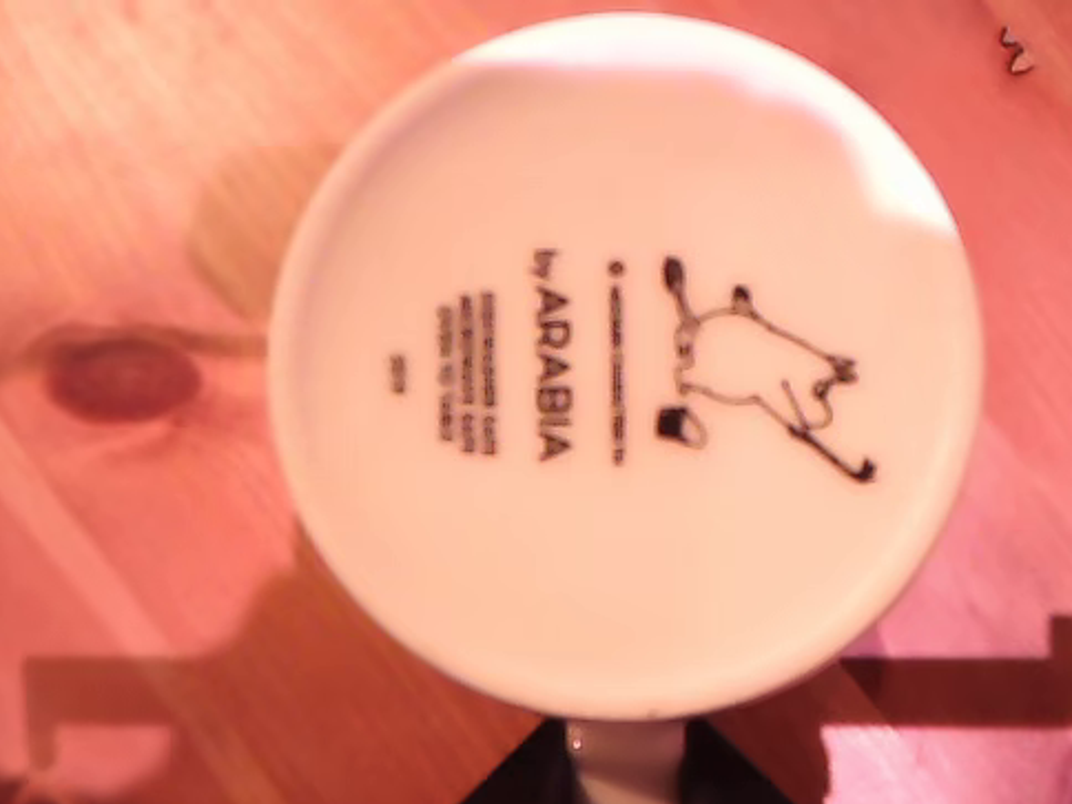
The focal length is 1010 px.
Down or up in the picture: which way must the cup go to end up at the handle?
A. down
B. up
A. down
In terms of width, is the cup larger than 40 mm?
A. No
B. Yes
B. Yes
